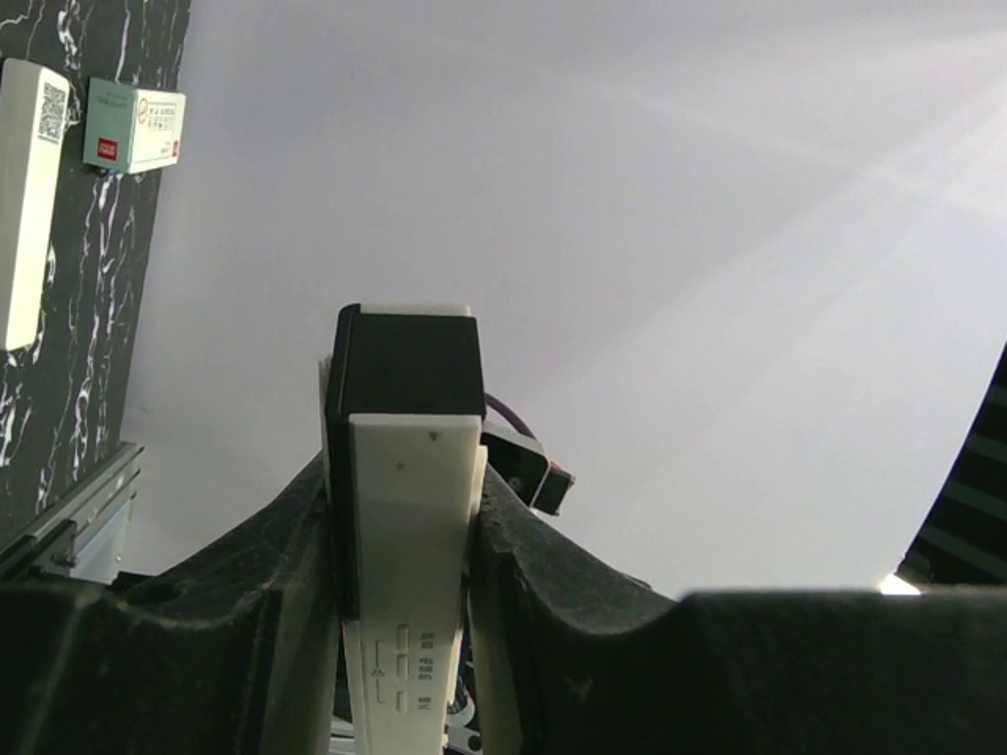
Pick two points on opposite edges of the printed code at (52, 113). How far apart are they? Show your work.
Physical size ≈ 2.9 cm
Opposite edges: (49, 141), (55, 86)
Size in the image = √((55 − 49)² + (141 − 86)²) = 55 px
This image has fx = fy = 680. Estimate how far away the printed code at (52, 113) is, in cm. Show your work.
Distance = focal length × physical size ÷ size in the image = 680 × 2.9 ÷ 55 = 35.9 cm
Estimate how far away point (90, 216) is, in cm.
49.3
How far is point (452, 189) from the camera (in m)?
0.729
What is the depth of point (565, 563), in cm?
8.4
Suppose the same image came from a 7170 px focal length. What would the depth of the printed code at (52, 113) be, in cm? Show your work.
Distance = focal length × physical size ÷ size in the image = 7170 × 2.9 ÷ 55 = 378.1 cm
